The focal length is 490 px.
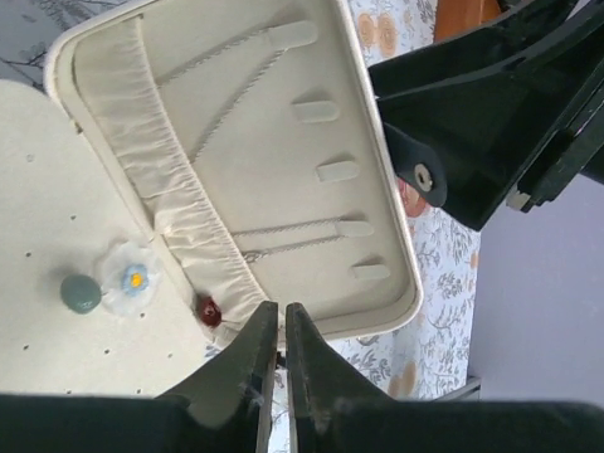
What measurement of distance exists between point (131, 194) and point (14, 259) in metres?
0.054

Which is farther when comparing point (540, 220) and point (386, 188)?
point (540, 220)

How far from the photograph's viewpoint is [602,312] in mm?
718

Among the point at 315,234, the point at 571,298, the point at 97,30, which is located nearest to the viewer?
the point at 97,30

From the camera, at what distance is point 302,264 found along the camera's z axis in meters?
0.219

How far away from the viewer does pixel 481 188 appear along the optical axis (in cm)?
20.4

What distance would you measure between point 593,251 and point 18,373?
779 mm

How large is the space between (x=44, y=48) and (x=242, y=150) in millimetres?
94

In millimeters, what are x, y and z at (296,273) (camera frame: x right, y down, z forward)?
(-3, 22, 222)

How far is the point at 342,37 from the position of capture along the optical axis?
0.155 m

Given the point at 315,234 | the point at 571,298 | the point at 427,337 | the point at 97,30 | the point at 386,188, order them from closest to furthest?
the point at 97,30
the point at 386,188
the point at 315,234
the point at 427,337
the point at 571,298

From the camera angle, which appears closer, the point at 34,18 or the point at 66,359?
the point at 66,359

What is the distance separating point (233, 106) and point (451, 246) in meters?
0.512

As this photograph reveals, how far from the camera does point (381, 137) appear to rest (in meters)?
0.170

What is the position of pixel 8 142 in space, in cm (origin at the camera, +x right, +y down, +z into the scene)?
(-9.6, -2.7, 15.8)

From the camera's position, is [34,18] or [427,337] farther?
[427,337]

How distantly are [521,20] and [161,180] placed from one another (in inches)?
7.18

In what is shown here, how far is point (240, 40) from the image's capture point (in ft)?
0.549

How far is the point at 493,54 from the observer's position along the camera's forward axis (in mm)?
240

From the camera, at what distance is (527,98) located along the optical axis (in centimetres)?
18.4

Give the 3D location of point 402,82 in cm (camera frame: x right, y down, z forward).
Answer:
(5.2, -7.5, 26.2)

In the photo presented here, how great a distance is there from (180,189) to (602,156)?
17.0cm

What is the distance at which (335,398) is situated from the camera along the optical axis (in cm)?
7.9
